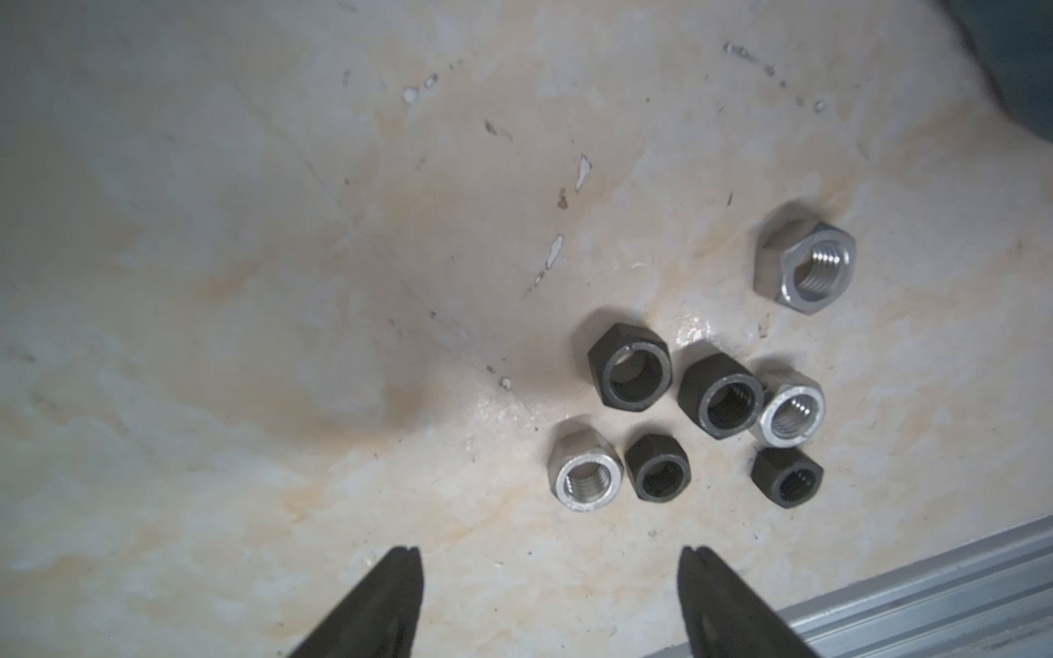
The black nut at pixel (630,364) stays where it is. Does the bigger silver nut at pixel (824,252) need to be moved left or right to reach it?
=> left
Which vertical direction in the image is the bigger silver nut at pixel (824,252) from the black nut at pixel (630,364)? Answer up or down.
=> up
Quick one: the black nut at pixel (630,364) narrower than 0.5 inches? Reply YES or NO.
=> NO
